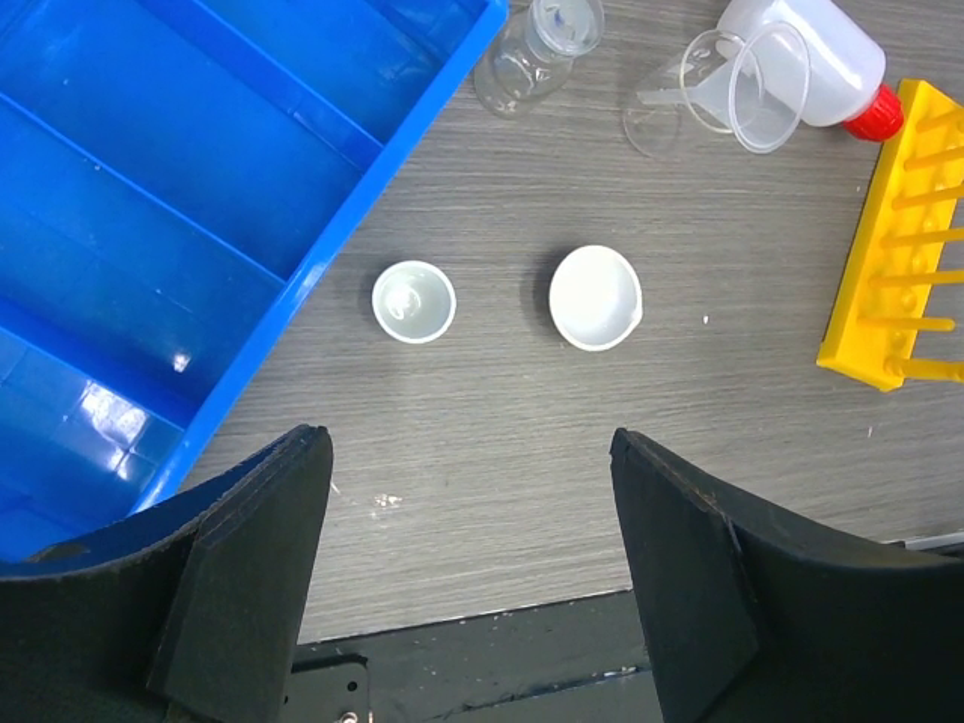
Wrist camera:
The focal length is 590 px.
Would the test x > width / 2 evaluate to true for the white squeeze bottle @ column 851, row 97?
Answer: yes
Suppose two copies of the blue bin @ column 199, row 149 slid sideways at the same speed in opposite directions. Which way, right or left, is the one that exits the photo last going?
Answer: right
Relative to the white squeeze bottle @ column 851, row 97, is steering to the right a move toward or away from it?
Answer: toward
